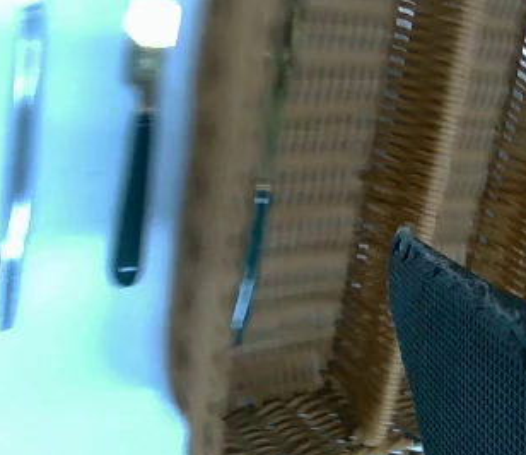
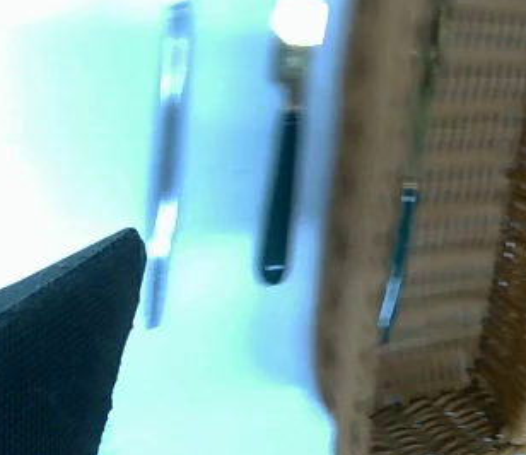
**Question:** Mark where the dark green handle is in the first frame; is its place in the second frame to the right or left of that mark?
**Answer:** Right.

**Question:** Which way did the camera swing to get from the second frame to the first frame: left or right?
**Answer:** Right.

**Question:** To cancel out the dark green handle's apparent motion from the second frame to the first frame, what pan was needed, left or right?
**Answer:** Left.

